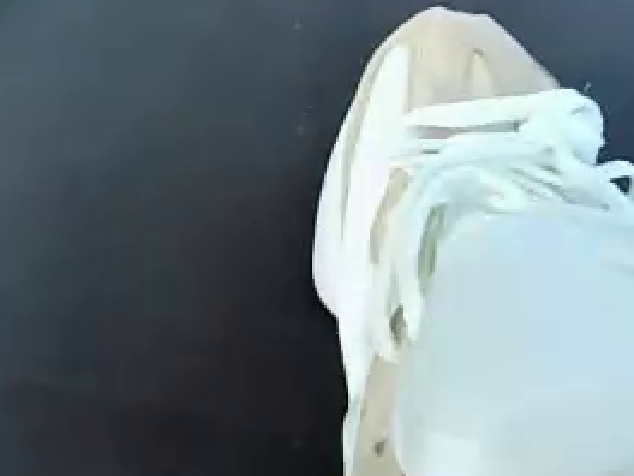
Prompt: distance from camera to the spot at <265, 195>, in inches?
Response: ~8.4 in.

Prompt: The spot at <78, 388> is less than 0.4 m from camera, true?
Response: Yes.

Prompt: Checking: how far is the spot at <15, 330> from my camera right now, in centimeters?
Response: ~19.8 cm.

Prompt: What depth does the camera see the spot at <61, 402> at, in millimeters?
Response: ~187 mm.

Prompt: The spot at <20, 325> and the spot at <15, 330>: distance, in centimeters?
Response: ~0.3 cm.

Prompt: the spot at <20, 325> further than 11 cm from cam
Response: Yes.

